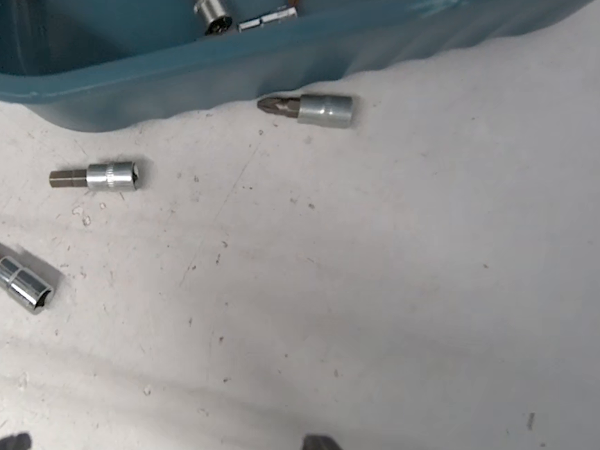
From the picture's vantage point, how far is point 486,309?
0.595 feet

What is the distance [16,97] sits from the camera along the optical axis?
0.104m

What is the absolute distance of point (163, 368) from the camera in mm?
161

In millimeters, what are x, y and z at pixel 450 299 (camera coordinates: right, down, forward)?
(47, 23, 180)

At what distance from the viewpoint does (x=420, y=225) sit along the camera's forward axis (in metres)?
0.182

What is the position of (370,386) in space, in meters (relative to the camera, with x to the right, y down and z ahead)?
(0.021, 0.050, 0.172)

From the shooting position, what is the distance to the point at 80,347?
15.7 cm

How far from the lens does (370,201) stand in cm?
18.1

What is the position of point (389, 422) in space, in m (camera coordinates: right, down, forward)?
(0.026, 0.060, 0.171)

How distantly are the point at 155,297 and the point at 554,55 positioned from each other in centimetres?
16.6

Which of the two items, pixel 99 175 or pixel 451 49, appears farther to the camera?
pixel 451 49

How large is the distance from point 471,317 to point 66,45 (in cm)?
17.5

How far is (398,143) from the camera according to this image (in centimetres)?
18.5

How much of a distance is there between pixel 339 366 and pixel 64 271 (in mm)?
103

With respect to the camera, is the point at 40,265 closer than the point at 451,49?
Yes

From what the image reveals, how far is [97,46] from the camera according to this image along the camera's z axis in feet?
0.556

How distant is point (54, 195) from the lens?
0.534 ft

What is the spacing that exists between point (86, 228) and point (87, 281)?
0.061 feet

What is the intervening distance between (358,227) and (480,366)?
0.056 m

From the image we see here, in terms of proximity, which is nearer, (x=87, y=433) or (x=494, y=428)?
(x=87, y=433)

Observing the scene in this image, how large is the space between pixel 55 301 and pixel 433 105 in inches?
6.10
